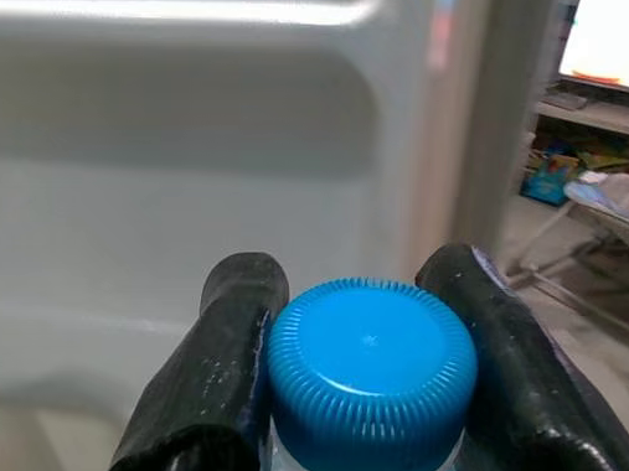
Please give distance of the point at (359,365) from the bottle seen at (369,381).

Looks like 0.1 inches.

In the actual world, the point at (254,387) is how far from the point at (624,203)?

About 53.6 inches.

From where this photo was taken, how far away is the bottle seen at (369,381)?

2.5 inches or so.

What's the 3D distance the point at (352,361) to the point at (323,469)?

Best guess: 0.6 inches.

What's the distance to the point at (624,203) from the camera position?

Somewhere near 47.1 inches.

camera to the point at (323,469) distance pls

It's 2.6 inches away.

I want to know how far the point at (359,365) is from the camera.

Maybe 2.6 inches.

